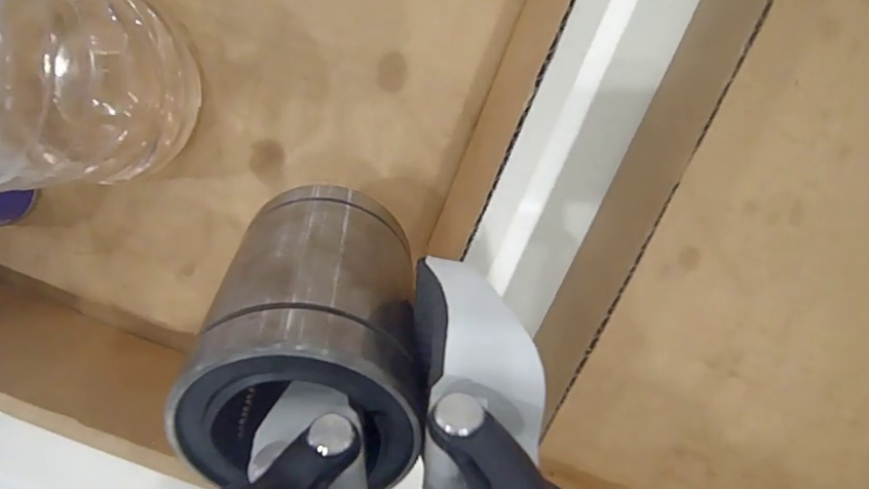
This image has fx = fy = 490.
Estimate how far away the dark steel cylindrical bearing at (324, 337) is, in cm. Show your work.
Physical size ≈ 4.6 cm
Opposite edges: (202, 329), (414, 343)
Size in the image = √((414 − 202)² + (343 − 329)²) = 212 px
Distance from the camera = focal length × physical size / size in the image = 490 × 4.6 / 212 = 10.6 cm
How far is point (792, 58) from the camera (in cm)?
16.7
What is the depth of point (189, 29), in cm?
17.6
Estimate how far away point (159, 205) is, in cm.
19.7
